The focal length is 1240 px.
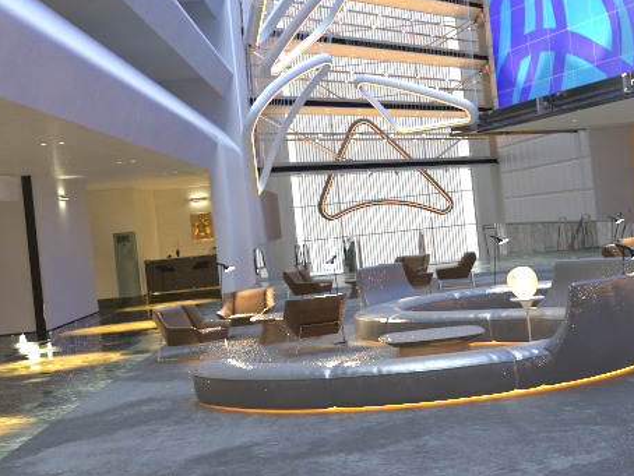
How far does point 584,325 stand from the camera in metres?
11.6

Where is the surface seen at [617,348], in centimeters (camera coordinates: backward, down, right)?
(-1194, 107, 293)

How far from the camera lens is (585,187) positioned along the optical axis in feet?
156

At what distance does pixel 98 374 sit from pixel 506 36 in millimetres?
26806

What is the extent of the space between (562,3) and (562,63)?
5.95ft

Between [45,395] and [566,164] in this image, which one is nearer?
[45,395]

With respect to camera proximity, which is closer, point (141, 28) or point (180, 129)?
point (180, 129)

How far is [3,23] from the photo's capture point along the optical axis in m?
12.4

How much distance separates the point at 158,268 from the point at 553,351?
2847cm

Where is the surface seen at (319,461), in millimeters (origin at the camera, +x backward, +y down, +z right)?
(-9428, 1691, 20)

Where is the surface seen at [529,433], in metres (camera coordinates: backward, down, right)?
(-9.61, 1.52, 1.66)

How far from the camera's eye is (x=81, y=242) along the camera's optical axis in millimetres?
31667

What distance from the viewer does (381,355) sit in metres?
16.0

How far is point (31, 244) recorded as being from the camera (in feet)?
90.0

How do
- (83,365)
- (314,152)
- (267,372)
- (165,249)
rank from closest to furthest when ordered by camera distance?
(267,372) → (83,365) → (165,249) → (314,152)

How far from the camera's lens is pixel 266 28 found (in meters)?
29.6

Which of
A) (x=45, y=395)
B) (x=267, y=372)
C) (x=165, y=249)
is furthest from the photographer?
(x=165, y=249)

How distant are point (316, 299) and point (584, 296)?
6.18 metres

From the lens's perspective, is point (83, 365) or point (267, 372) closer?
point (267, 372)

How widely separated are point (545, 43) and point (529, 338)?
81.0 feet

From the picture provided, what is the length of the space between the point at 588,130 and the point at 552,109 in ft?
39.9

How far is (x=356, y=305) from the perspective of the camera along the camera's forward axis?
25450mm

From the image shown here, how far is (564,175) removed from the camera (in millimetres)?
50109
